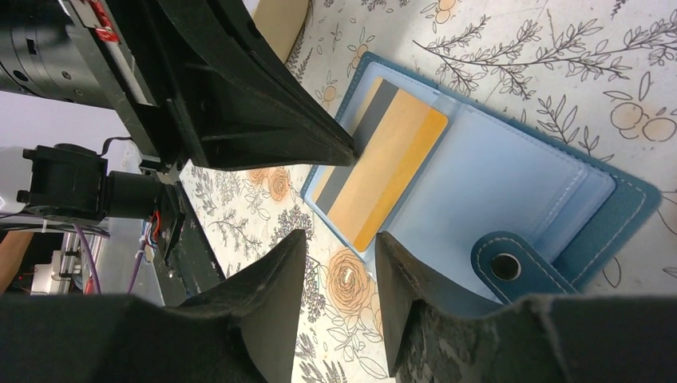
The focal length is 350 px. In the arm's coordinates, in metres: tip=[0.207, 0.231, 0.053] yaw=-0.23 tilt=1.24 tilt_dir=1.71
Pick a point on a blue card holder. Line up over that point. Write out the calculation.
Blue card holder: at (513, 195)
Going straight down, the gripper lands at: (406, 242)
Offset right in the image ≈ 0.061 m
Offset up in the image ≈ 0.013 m
Image right, in the arm's axes = (cos(yaw), sin(yaw)) = (cos(-0.23), sin(-0.23)) = (0.974, -0.228)
Image up, in the arm's axes = (-sin(yaw), cos(yaw)) = (0.228, 0.974)
Move = offset right · image right + offset up · image up = 0.061 · (0.974, -0.228) + 0.013 · (0.228, 0.974) = (0.062, -0.001) m
Target = tip + move = (0.207, 0.231) + (0.062, -0.001) = (0.269, 0.230) m
Distance to move = √(0.062² + (-0.001)²) = 0.062 m
Already lined up (within 0.02 m)? 0.062 ≥ 0.02, so no
